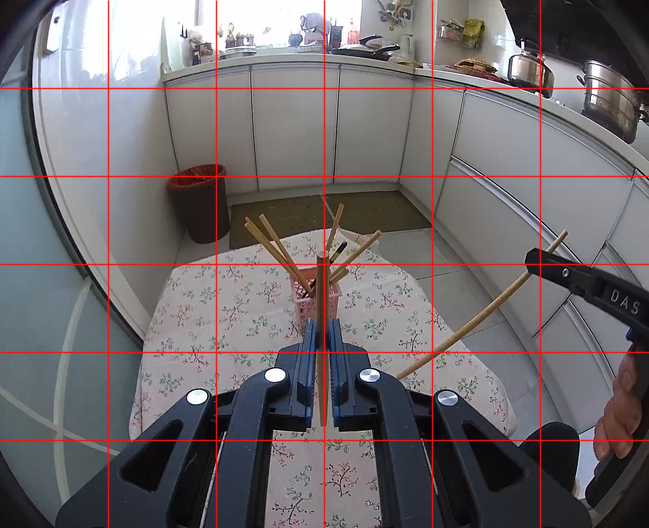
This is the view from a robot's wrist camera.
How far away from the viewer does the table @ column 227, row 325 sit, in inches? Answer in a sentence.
The table @ column 227, row 325 sits about 17.9 inches away.
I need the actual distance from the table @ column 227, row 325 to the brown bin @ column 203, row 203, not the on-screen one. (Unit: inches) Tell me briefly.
Looks like 25.8 inches.
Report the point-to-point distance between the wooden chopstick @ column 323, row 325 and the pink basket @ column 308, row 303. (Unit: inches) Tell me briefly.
About 11.0 inches apart.
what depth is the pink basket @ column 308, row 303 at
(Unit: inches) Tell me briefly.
Approximately 15.6 inches.
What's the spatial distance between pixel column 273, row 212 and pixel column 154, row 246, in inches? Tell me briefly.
Estimated: 24.8 inches.
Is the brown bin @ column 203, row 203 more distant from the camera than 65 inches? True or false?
False.
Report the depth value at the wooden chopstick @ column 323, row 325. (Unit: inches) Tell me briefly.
4.7 inches.
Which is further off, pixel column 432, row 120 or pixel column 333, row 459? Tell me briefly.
Farther: pixel column 432, row 120
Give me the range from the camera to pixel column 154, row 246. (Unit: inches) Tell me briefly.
29.6 inches from the camera.
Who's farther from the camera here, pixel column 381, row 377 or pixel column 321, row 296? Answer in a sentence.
I'd go with pixel column 321, row 296.
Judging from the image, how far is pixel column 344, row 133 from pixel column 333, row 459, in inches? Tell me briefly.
Best guess: 49.6 inches.
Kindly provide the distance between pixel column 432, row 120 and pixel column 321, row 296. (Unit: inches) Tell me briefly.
About 46.9 inches apart.
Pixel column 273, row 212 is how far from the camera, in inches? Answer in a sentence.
I'd estimate 48.4 inches.
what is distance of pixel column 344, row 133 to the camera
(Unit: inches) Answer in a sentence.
It's 44.1 inches away.
